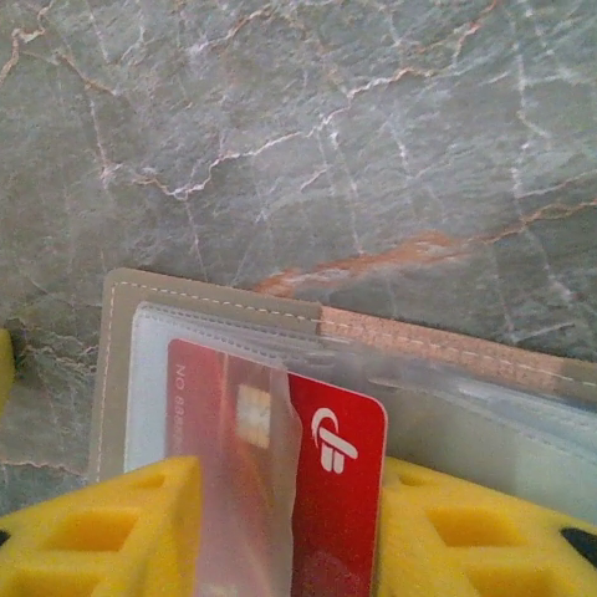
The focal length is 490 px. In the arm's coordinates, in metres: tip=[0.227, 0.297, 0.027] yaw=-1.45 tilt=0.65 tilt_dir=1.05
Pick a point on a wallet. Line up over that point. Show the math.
Wallet: pixel (569, 435)
Going straight down, the gripper lands at: (281, 477)
Gap right in the picture: about 0.047 m
Gap up in the picture: about 0.013 m
Picture right, in the arm's axes = (cos(yaw), sin(yaw)) = (cos(-1.45), sin(-1.45)) = (0.121, -0.993)
Picture up, in the arm's axes = (-sin(yaw), cos(yaw)) = (0.993, 0.121)
Move = gap right * picture right + gap up * picture up = 0.047 * (0.121, -0.993) + 0.013 * (0.993, 0.121) = (0.019, -0.045) m
Goal = tip + move = (0.227, 0.297) + (0.019, -0.045) = (0.246, 0.252) m
Distance to move = sqrt(0.019^2 + (-0.045)^2) = 0.049 m
Lined up before moving (within 0.02 m)? 0.049 >= 0.02, so no
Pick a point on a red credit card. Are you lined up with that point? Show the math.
Red credit card: pixel (345, 423)
Going straight down, the gripper lands at: (281, 477)
Gap right in the picture: about 0.015 m
Gap up in the picture: about 0.014 m
Picture right, in the arm's axes = (cos(yaw), sin(yaw)) = (cos(-1.45), sin(-1.45)) = (0.121, -0.993)
Picture up, in the arm's axes = (-sin(yaw), cos(yaw)) = (0.993, 0.121)
Move = gap right * picture right + gap up * picture up = 0.015 * (0.121, -0.993) + 0.014 * (0.993, 0.121) = (0.016, -0.013) m
Goal = tip + move = (0.227, 0.297) + (0.016, -0.013) = (0.243, 0.284) m
Distance to move = sqrt(0.016^2 + (-0.013)^2) = 0.021 m
Lined up (within 0.02 m)? 0.021 >= 0.02, so no
